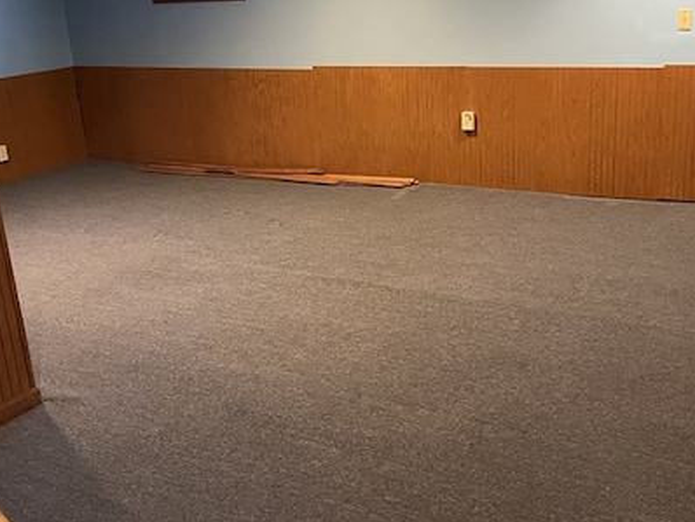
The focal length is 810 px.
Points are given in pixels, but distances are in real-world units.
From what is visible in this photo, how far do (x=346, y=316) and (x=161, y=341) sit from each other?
818 millimetres

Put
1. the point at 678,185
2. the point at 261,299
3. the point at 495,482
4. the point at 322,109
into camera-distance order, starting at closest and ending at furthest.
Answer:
the point at 495,482 → the point at 261,299 → the point at 678,185 → the point at 322,109

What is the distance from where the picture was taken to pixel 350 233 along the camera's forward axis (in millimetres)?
4842

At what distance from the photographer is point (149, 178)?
6.51 metres

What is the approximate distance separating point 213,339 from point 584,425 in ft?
5.26

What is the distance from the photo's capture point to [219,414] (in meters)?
2.94

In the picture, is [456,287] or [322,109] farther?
[322,109]

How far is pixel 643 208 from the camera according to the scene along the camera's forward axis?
16.2 ft

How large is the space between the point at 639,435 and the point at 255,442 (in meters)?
1.26

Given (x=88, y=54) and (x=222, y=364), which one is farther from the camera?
(x=88, y=54)

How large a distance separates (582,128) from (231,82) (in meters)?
2.81

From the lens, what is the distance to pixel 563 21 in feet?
16.5

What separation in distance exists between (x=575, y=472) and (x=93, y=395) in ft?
5.91

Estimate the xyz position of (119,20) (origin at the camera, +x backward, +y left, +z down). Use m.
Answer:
(-6.79, 1.93, -2.04)

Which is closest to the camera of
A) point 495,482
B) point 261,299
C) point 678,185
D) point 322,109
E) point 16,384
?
point 495,482

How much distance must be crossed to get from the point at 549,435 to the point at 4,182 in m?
5.38

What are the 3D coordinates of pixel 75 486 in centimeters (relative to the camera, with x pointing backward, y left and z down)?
(-260, 85, 71)

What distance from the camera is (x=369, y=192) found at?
571cm

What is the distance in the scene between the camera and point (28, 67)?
680 cm

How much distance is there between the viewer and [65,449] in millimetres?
2814

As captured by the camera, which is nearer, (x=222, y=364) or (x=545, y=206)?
(x=222, y=364)

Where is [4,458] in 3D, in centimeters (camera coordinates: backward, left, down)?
(-280, 116, 66)

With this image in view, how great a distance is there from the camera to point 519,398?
9.52 ft
